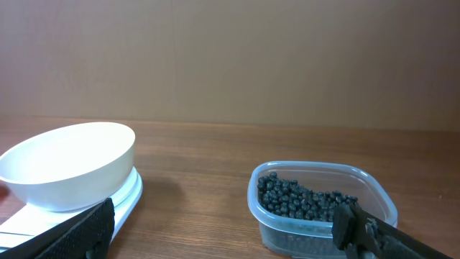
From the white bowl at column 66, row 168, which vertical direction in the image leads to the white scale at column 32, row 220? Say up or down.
Down.
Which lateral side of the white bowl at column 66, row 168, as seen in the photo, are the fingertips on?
Right.
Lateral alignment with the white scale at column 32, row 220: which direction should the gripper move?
Left.
